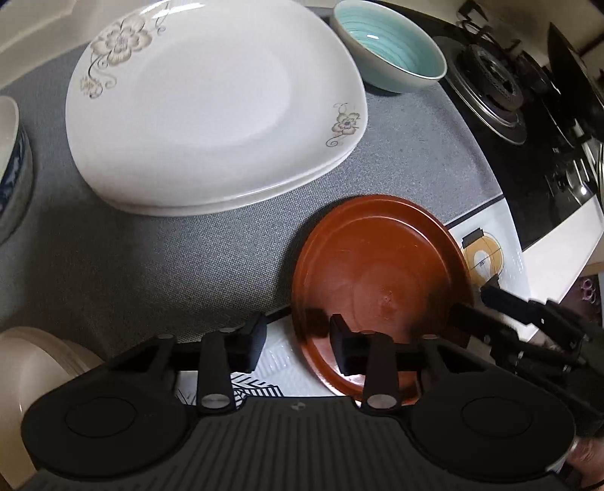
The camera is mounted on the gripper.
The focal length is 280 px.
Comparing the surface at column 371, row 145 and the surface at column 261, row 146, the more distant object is the surface at column 371, row 145.
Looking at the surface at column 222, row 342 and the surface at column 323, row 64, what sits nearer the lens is the surface at column 222, row 342.
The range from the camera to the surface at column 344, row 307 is 0.170 meters.
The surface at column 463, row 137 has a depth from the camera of 0.239 meters.
